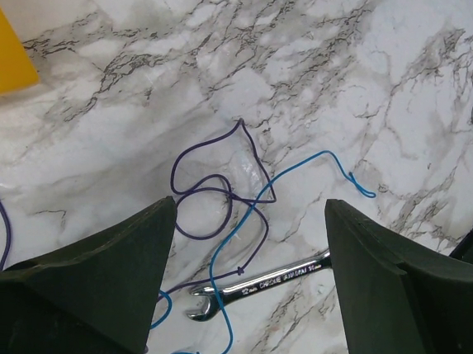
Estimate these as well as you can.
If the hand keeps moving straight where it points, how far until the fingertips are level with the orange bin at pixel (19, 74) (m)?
The orange bin at pixel (19, 74) is 0.040m ahead.

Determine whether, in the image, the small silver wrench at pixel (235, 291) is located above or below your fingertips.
In the image, the small silver wrench at pixel (235, 291) is below the fingertips.

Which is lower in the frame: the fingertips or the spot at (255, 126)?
In the frame, the fingertips appear lower than the spot at (255, 126).

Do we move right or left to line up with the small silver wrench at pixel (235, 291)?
From what I can see, left.

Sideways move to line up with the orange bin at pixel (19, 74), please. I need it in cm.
For the orange bin at pixel (19, 74): 10.2cm left.

